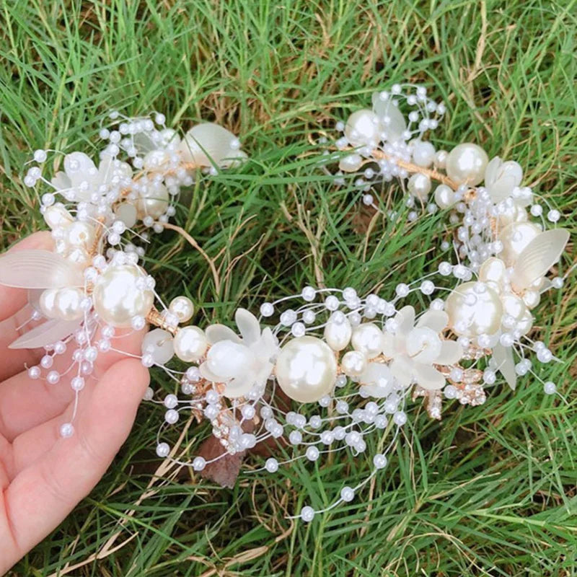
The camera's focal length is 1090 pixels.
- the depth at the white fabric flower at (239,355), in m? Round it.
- Roughly 0.27 m from the viewpoint.
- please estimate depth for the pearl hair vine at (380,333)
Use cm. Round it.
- Roughly 27 cm.
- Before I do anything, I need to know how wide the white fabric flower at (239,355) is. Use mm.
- Just about 20 mm.
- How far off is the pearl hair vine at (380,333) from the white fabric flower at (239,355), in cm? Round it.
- They're about 4 cm apart.
